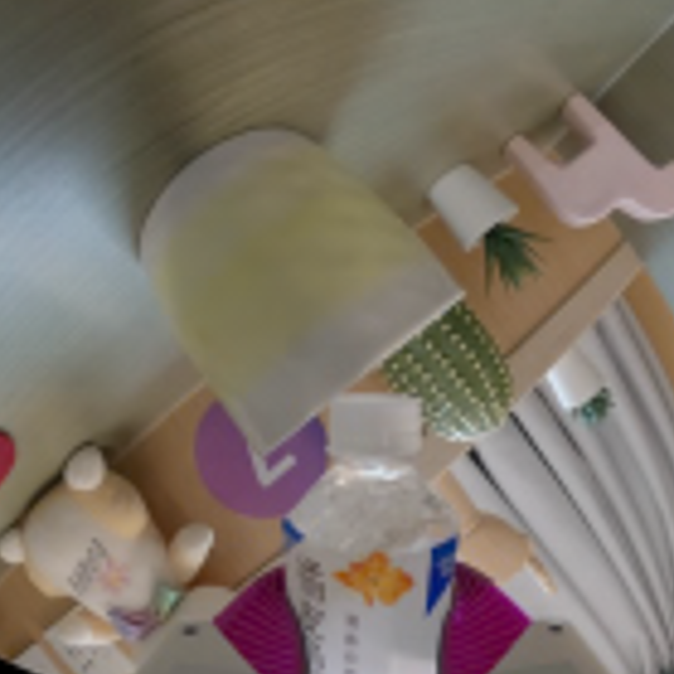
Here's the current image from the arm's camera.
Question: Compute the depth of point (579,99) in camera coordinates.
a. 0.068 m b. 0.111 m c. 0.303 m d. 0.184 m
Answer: c. 0.303 m

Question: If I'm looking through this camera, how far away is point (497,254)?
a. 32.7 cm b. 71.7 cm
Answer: a. 32.7 cm

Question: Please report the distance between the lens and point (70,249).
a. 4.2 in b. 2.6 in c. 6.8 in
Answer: a. 4.2 in

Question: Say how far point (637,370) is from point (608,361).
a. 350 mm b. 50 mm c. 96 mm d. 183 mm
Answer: c. 96 mm

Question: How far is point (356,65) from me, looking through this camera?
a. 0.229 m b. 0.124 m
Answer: b. 0.124 m

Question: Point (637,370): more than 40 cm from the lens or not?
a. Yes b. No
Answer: a. Yes

